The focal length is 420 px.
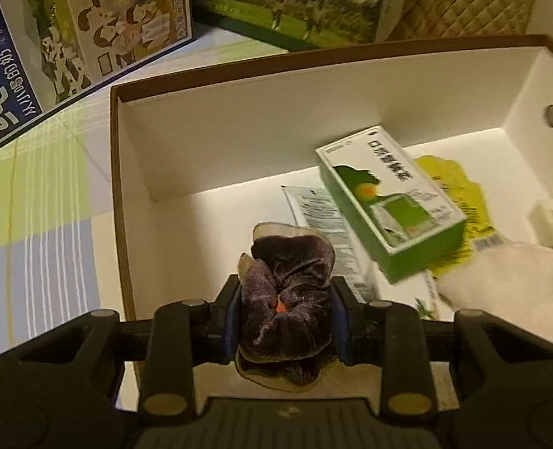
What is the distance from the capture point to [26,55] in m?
0.296

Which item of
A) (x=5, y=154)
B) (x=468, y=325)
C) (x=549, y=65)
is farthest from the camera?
(x=5, y=154)

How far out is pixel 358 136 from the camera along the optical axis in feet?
1.004

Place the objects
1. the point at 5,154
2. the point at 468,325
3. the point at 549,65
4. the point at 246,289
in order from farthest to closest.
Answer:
the point at 5,154 → the point at 549,65 → the point at 246,289 → the point at 468,325

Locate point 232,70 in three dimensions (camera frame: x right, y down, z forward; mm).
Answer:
(-26, -90, 233)

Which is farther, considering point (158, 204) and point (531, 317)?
point (158, 204)

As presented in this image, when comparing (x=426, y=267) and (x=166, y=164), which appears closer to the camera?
(x=426, y=267)

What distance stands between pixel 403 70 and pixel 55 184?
293mm

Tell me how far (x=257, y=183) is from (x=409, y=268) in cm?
13.7

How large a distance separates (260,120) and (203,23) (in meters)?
0.253

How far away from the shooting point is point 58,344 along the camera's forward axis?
83 mm

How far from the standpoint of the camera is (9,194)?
0.314 metres

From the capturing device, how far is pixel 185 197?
317 mm

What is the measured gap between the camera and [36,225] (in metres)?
0.301

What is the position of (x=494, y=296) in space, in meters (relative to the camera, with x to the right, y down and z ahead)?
(0.133, 0.046, 0.229)

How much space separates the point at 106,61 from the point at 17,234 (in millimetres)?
188

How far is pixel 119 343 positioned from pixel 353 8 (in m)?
0.353

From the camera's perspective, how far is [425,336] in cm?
8.7

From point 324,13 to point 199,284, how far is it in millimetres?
273

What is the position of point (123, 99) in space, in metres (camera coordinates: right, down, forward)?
(-0.089, -0.071, 0.224)

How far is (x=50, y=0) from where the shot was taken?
277mm

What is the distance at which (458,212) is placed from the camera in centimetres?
23.7

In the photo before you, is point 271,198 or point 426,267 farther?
point 271,198
